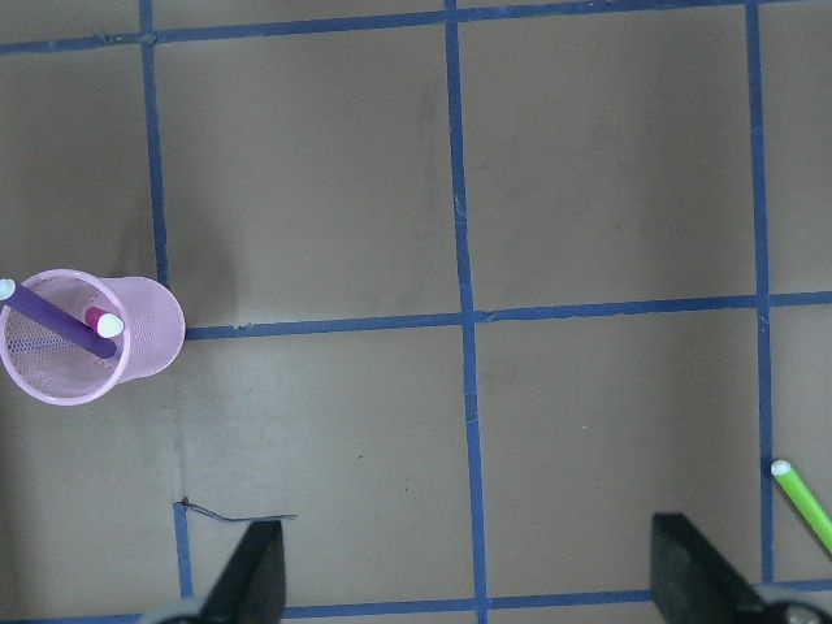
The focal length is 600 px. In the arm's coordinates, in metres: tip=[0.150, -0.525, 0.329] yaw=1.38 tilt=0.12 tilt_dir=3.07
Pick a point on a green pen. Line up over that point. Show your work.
Green pen: at (804, 501)
Going straight down, the gripper lands at: (441, 386)
Error right in the image ≈ 0.288 m
Error up in the image ≈ -0.098 m
Image right, in the arm's axes = (cos(yaw), sin(yaw)) = (cos(1.38), sin(1.38)) = (0.190, 0.982)
Image up, in the arm's axes = (-sin(yaw), cos(yaw)) = (-0.982, 0.190)
Move = error right × image right + error up × image up = 0.288 × (0.190, 0.982) + (-0.098) × (-0.982, 0.190) = (0.151, 0.264) m
Target = tip + move = (0.150, -0.525) + (0.151, 0.264) = (0.301, -0.261) m
Length of the move = √(0.151² + 0.264²) = 0.304 m
Lined up before moving (within 0.02 m)? 0.304 ≥ 0.02, so no
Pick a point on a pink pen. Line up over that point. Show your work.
Pink pen: at (108, 325)
Going straight down, the gripper lands at: (441, 386)
Error right in the image ≈ -0.222 m
Error up in the image ≈ 0.057 m
Image right, in the arm's axes = (cos(yaw), sin(yaw)) = (cos(1.38), sin(1.38)) = (0.190, 0.982)
Image up, in the arm's axes = (-sin(yaw), cos(yaw)) = (-0.982, 0.190)
Move = error right × image right + error up × image up = -0.222 × (0.190, 0.982) + 0.057 × (-0.982, 0.190) = (-0.098, -0.207) m
Target = tip + move = (0.150, -0.525) + (-0.098, -0.207) = (0.052, -0.732) m
Length of the move = √((-0.098)² + (-0.207)²) = 0.229 m
Lined up before moving (within 0.02 m)? 0.229 ≥ 0.02, so no
